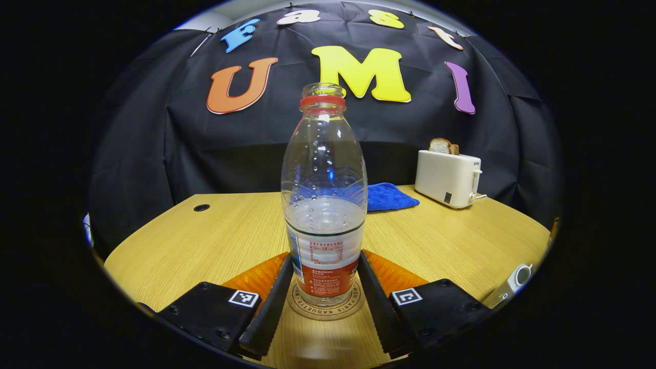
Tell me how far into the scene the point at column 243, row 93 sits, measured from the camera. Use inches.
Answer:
around 15.8 inches
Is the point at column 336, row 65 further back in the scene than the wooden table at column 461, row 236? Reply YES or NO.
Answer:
YES
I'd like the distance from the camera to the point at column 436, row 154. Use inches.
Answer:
around 14.1 inches
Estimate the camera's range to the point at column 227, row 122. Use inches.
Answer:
around 16.6 inches
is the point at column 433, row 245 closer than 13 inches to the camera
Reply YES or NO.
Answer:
YES
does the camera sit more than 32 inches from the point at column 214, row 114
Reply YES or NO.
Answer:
NO
